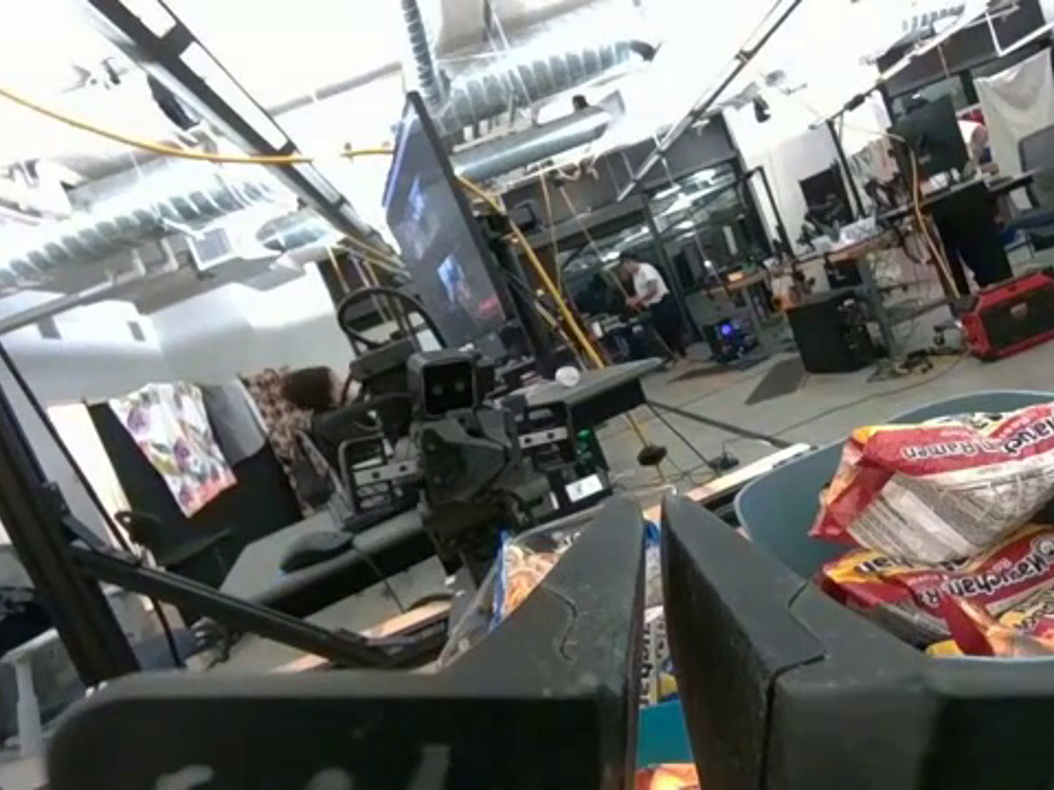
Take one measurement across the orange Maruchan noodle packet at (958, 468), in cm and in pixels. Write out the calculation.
Physical size ≈ 7.1 cm
Edges: (950, 418), (972, 554)
Apparent size = √((972 − 950)² + (554 − 418)²) = 138 px
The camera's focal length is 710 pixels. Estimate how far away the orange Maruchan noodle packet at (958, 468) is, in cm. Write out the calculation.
Depth = focal length × physical size / apparent size = 710 × 7.1 / 138 = 36.5 cm
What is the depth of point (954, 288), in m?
3.69
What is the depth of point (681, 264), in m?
5.38
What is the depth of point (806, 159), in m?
4.99
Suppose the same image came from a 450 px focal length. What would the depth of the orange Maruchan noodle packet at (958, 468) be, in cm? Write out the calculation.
Depth = focal length × physical size / apparent size = 450 × 7.1 / 138 = 23.2 cm
